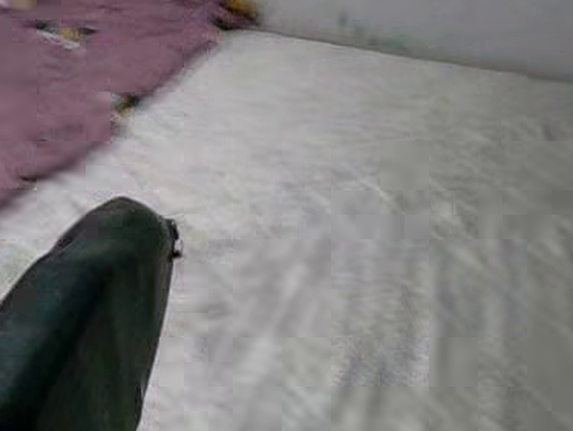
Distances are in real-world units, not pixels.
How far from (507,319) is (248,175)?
1.300 ft

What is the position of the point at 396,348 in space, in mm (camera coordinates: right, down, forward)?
(107, 130, 601)

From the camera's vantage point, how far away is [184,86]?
111.4 centimetres

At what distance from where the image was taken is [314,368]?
575 mm

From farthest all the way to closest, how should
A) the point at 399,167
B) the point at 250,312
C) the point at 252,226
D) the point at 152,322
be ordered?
the point at 399,167
the point at 252,226
the point at 250,312
the point at 152,322

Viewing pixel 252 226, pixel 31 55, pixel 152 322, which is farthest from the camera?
pixel 31 55

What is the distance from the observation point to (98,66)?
1107 millimetres

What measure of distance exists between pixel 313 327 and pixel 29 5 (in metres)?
1.038

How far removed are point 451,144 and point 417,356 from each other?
18.99 inches

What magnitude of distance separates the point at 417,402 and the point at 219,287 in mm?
237

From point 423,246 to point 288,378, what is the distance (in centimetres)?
27.0

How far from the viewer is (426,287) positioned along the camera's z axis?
0.682m

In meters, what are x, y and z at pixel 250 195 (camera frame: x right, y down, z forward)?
(-0.046, -0.026, 0.820)

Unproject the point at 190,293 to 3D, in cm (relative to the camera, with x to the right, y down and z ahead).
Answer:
(-9.8, 8.1, 65.6)

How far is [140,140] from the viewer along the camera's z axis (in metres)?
0.935

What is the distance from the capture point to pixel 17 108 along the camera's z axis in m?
0.953

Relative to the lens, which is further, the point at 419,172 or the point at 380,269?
the point at 419,172

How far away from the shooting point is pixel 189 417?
20.60 inches

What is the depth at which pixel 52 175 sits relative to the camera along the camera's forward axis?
84.1 cm

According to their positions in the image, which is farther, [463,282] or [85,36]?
[85,36]

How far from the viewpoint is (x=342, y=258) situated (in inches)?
28.30

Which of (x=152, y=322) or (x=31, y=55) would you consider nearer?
(x=152, y=322)

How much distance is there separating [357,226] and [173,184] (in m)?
0.249
